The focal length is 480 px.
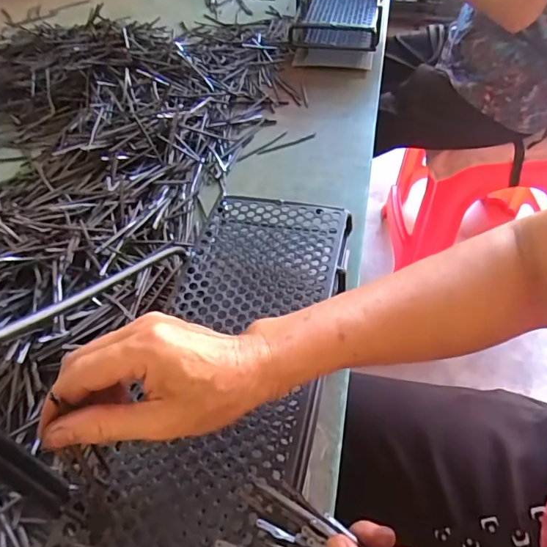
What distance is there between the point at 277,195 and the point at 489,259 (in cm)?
35.7

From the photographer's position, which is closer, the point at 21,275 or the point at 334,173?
the point at 21,275

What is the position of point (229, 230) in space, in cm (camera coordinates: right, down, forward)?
(-4.3, -4.5, 48.2)

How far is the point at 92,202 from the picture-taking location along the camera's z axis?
22.30 inches

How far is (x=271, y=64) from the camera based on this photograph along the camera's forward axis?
842 millimetres

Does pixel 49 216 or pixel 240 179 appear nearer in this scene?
pixel 49 216

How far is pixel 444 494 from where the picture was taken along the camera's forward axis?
0.440m

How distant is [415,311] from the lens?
0.317m

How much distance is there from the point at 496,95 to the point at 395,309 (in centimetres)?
66.2

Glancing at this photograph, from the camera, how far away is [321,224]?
1.565 feet

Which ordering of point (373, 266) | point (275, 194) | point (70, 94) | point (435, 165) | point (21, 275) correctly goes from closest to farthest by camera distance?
point (21, 275) → point (275, 194) → point (70, 94) → point (435, 165) → point (373, 266)

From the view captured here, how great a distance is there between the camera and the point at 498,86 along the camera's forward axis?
785 millimetres

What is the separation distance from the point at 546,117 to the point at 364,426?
2.312 feet

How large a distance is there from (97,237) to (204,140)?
240mm

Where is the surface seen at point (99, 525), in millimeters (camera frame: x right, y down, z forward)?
(-110, 158, 333)

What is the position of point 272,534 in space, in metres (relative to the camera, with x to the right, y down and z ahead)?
(0.000, 0.149, 0.297)

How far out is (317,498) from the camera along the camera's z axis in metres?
0.410

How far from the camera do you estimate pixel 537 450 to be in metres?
0.428

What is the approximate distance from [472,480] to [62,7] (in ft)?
4.088

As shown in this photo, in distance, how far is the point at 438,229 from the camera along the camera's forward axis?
1084mm

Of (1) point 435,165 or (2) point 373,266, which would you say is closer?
(1) point 435,165

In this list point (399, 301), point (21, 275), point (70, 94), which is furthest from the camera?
point (70, 94)

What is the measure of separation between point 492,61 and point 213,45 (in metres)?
0.518
